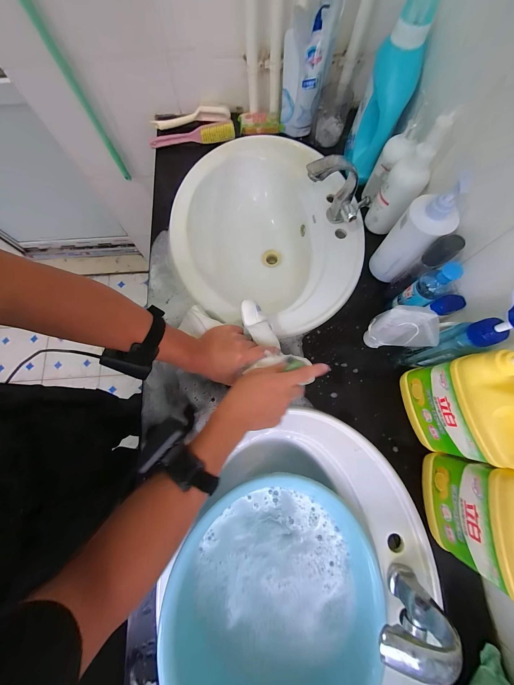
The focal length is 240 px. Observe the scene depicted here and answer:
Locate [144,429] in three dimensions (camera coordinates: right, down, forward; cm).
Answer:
(-22.3, 17.2, 48.5)

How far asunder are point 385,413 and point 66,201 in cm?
163.5

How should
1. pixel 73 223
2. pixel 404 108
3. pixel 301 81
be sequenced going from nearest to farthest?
pixel 404 108
pixel 301 81
pixel 73 223

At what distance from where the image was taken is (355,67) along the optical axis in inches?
22.75

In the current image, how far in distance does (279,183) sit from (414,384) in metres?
0.567

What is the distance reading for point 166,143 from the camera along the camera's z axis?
656 millimetres

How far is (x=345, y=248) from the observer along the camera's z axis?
1.875 ft

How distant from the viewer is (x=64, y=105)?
752 millimetres

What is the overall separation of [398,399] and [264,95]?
82.2cm

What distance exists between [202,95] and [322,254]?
1.844ft

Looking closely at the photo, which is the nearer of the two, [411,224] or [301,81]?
[411,224]

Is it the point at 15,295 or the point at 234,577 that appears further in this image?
the point at 234,577

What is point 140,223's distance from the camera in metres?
1.152

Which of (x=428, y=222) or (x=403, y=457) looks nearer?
(x=428, y=222)

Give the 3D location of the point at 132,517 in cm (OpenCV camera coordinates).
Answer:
(-15.2, 21.4, 29.8)

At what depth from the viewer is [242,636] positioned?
0.395 m

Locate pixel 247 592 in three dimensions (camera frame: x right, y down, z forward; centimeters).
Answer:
(-1.7, 42.5, 41.7)

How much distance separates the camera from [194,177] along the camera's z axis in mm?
621

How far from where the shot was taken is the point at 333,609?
1.338 ft

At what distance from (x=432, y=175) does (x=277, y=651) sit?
2.851 ft

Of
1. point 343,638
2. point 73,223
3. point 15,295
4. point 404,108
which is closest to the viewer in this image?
point 15,295

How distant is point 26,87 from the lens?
0.734m

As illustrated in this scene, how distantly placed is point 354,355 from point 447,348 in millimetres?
165
